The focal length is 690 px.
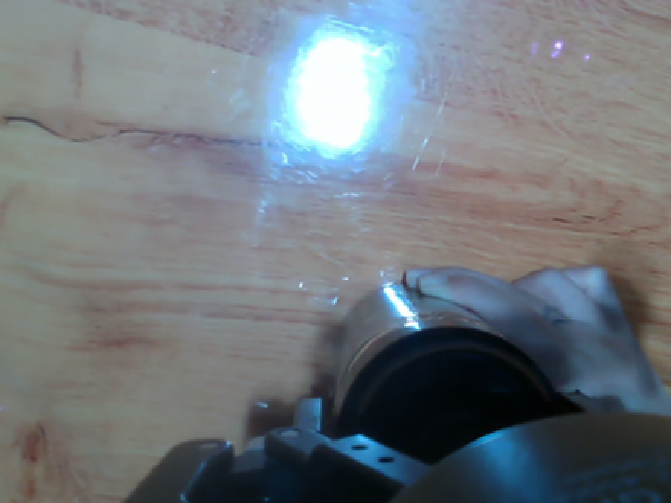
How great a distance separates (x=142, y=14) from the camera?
11.65 inches

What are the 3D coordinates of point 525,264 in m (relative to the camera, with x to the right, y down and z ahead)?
(0.083, 0.006, 0.303)

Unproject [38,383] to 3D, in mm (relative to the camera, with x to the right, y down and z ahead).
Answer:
(-132, 59, 306)

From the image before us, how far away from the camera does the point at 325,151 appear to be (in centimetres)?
30.0

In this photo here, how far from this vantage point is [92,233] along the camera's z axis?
30.2cm

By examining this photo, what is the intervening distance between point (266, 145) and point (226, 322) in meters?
0.080

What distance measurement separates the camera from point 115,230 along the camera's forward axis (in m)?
0.302

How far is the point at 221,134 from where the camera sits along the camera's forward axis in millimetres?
299

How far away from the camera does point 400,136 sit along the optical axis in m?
0.299

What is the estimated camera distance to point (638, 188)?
0.988 feet

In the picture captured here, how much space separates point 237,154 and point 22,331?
0.124 meters

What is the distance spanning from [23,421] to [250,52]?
7.57 inches

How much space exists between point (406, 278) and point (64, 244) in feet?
0.494

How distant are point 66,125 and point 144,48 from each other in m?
0.048

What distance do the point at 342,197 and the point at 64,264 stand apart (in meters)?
0.126

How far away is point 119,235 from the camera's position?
0.991 feet

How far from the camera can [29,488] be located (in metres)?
0.310

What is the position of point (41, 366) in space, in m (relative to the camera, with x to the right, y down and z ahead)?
(-0.131, 0.051, 0.306)
